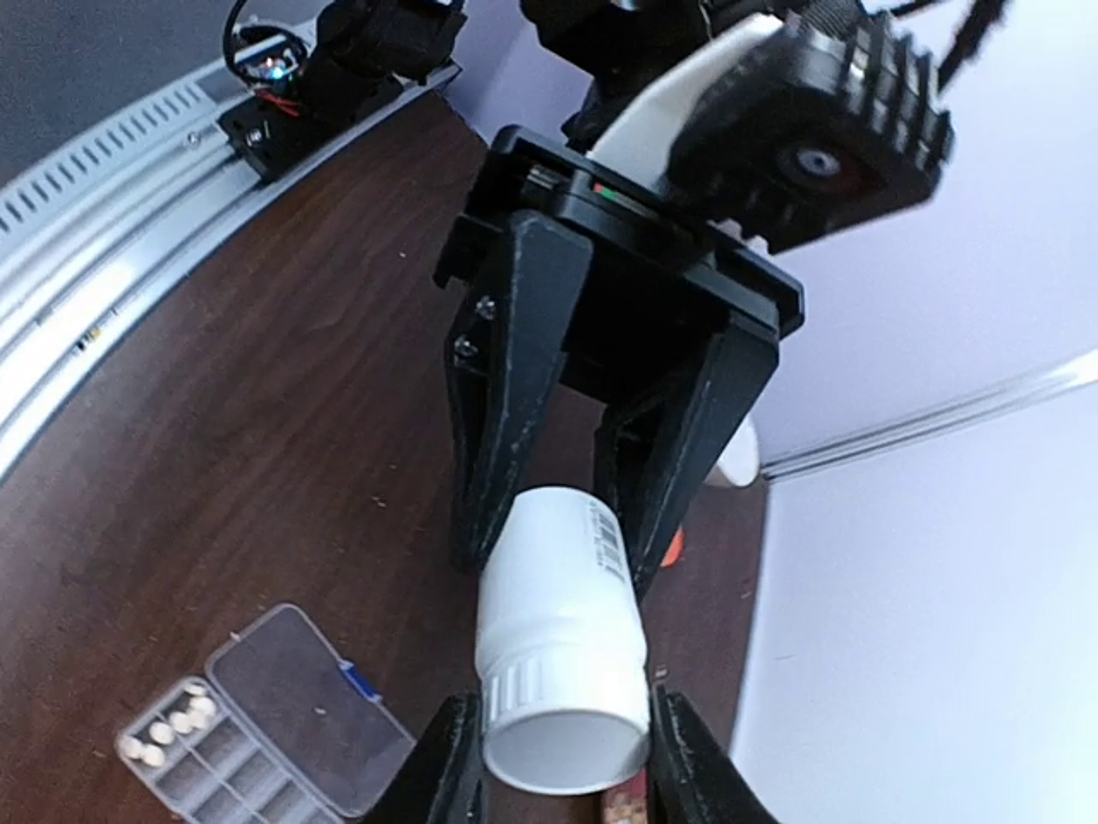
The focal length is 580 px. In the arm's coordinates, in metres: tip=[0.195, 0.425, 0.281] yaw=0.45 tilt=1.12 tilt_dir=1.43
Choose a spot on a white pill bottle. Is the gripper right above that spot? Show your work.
White pill bottle: at (561, 651)
Where the gripper would land: (566, 719)
Offset right in the picture ≈ -0.009 m
Offset up in the picture ≈ 0.012 m
Picture right, in the arm's axes = (cos(yaw), sin(yaw)) = (cos(0.45), sin(0.45)) = (0.900, 0.435)
Picture up, in the arm's axes = (-sin(yaw), cos(yaw)) = (-0.435, 0.900)
Move = offset right × picture right + offset up × picture up = -0.009 × (0.900, 0.435) + 0.012 × (-0.435, 0.900) = (-0.013, 0.007) m
Target = tip + move = (0.195, 0.425) + (-0.013, 0.007) = (0.182, 0.432) m
Length of the move = √((-0.013)² + 0.007²) = 0.015 m
Lined up (within 0.02 m)? 0.015 < 0.02, so yes
